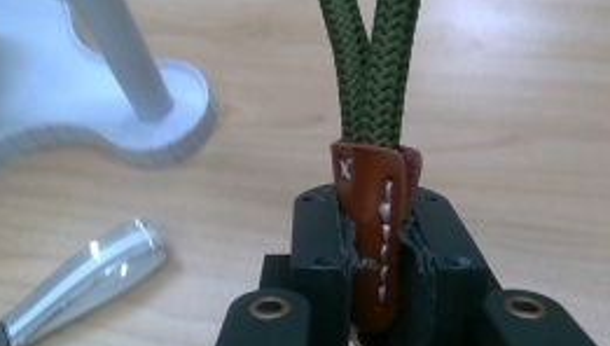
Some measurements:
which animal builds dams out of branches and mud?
a beaver
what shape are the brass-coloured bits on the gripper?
round rings
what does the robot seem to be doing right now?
gripping and holding up a strap
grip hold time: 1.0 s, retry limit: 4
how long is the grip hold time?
1.0 s
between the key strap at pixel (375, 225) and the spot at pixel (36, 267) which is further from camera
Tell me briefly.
The spot at pixel (36, 267) is further.
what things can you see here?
a cord with a stitched end, a black gripper, a white stand, a clear handle, a wooden surface
